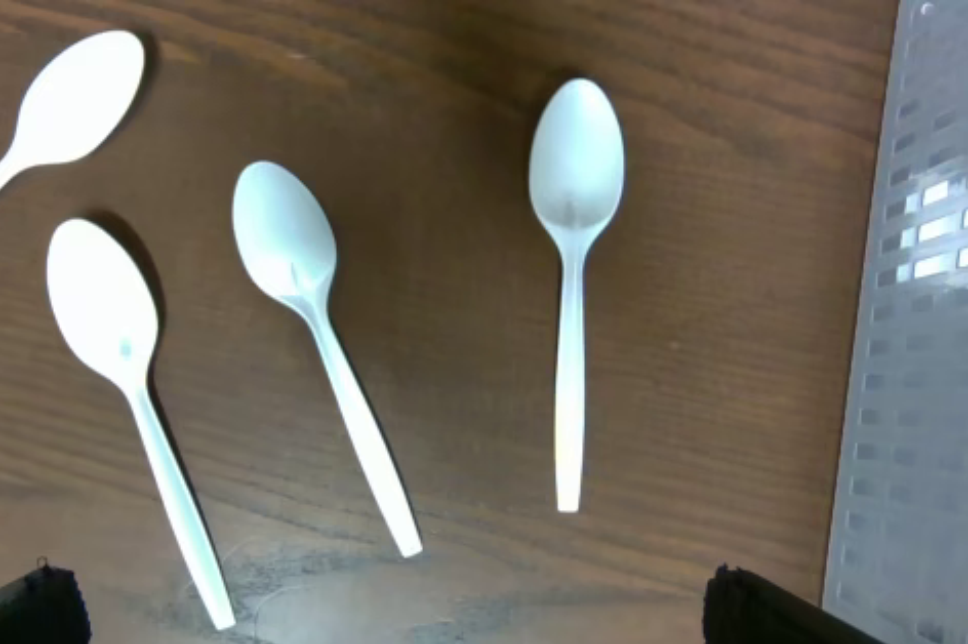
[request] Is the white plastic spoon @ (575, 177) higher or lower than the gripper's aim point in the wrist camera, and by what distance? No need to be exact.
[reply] Approximately 25 mm up.
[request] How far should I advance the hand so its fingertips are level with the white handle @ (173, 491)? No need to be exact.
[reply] Approx. 145 mm.
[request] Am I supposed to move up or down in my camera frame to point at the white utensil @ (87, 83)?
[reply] Go up to aim at the white utensil @ (87, 83).
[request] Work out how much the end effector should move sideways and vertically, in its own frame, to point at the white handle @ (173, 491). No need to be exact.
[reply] In the end effector's frame, pointing the fingers straight at the white handle @ (173, 491) calls for a shift of 84 mm left and 87 mm down.
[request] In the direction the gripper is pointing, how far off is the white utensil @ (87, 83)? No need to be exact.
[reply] That'd be 212 mm.
